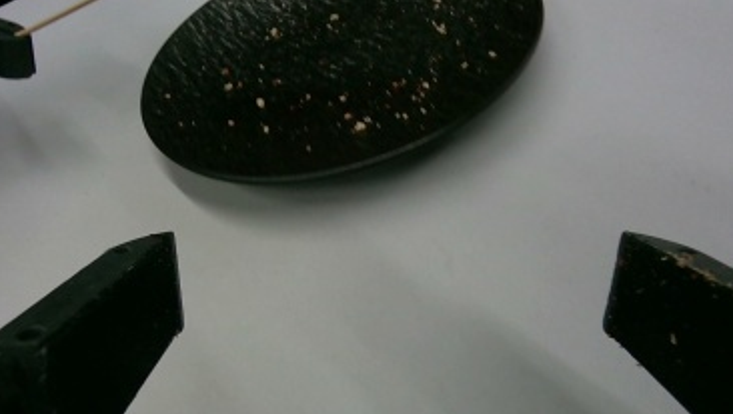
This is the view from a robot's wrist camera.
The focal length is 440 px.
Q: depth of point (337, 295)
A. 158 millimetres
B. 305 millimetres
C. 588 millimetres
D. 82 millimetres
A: A. 158 millimetres
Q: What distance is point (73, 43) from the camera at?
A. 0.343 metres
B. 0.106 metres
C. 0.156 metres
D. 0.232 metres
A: A. 0.343 metres
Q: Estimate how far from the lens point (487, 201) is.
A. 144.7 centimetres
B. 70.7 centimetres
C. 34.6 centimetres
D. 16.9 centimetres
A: D. 16.9 centimetres
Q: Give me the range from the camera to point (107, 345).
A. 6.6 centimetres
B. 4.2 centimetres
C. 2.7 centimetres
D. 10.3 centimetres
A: A. 6.6 centimetres
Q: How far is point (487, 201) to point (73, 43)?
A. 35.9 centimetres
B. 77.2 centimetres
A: A. 35.9 centimetres
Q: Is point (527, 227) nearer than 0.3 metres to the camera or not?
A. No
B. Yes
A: B. Yes
